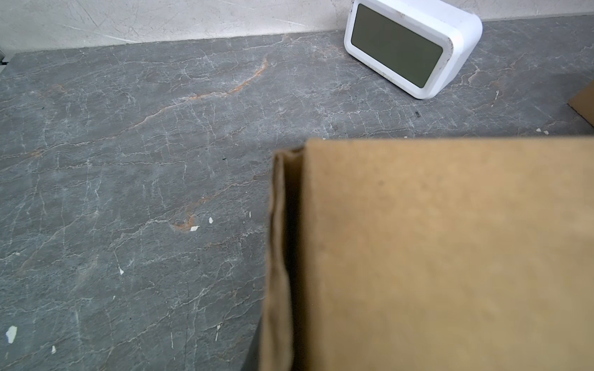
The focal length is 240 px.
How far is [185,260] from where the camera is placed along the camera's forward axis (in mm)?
187

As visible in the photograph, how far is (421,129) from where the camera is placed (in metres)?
0.258

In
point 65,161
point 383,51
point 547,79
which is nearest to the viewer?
point 65,161

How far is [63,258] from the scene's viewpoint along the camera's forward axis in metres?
0.184

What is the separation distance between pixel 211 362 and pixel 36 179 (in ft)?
0.752

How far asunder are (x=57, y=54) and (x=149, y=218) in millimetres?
298

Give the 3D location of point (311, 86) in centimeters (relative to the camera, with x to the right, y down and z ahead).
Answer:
(1.7, -11.6, 28.6)

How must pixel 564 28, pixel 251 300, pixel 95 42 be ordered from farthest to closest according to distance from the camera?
pixel 564 28 → pixel 95 42 → pixel 251 300

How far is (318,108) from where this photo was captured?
0.881 feet

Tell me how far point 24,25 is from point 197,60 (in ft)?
0.843

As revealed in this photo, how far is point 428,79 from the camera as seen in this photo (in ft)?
0.825

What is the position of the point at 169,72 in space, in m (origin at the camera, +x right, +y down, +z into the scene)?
(-0.164, -0.137, 0.292)

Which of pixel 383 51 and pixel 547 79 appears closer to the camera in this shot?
pixel 383 51

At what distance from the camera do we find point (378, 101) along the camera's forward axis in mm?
276

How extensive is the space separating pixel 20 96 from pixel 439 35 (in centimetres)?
47.0

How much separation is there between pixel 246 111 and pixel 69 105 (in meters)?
0.208

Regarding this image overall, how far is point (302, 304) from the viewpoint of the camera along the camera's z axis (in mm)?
86

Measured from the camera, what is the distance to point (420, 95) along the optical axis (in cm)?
27.0

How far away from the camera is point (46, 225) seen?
196 mm

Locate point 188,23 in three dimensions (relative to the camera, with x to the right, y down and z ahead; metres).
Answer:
(-0.164, -0.229, 0.338)

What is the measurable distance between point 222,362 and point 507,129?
0.340 metres

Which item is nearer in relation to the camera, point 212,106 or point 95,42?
point 212,106

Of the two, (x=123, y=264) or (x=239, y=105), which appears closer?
(x=123, y=264)
